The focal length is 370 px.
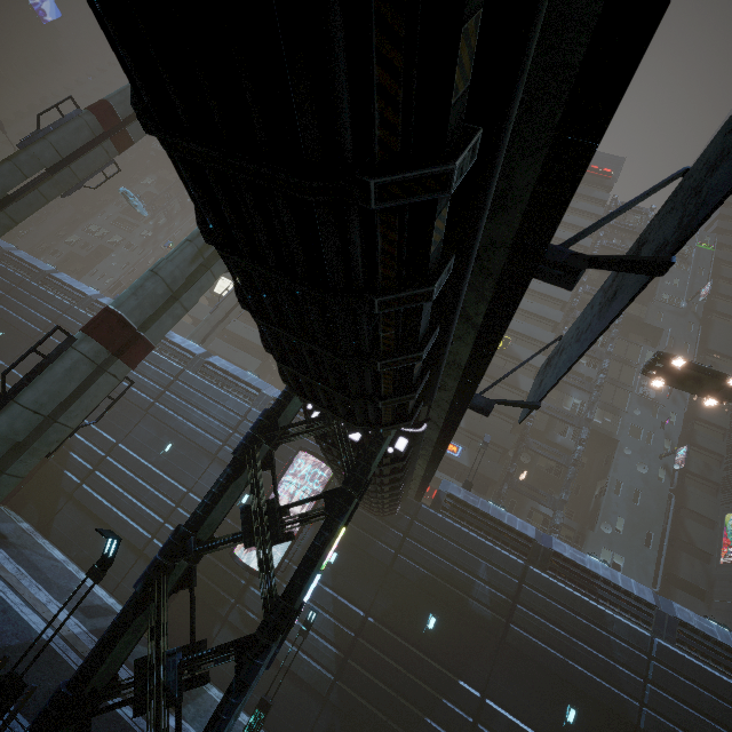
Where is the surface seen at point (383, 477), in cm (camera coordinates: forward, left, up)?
(1120, -54, -341)

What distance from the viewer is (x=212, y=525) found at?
844 centimetres

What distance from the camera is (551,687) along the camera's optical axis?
16484 millimetres

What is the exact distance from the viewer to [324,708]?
16.5m

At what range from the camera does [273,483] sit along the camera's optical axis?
912 cm

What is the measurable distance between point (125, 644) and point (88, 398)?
7728 millimetres

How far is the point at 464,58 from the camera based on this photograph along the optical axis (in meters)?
2.33

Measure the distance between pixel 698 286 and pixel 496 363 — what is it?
2785 centimetres

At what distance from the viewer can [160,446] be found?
2292cm

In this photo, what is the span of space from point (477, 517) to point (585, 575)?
5.73m

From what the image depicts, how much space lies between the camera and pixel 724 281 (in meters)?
44.8

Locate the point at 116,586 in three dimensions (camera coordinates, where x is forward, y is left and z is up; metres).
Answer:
(19.28, 13.17, -11.60)

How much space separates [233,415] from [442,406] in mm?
17578

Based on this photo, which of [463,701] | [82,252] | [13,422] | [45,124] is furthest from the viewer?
[45,124]

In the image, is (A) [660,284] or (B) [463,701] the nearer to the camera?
(B) [463,701]

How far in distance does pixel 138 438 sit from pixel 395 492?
18.2m

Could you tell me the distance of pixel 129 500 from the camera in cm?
2120

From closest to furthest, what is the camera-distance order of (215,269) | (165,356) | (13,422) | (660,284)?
(13,422)
(215,269)
(165,356)
(660,284)

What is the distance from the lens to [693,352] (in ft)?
125

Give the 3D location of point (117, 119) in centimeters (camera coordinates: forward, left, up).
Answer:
(1877, 1275, 1264)

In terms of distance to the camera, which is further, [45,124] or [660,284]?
[45,124]

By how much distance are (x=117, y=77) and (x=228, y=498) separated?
108 m
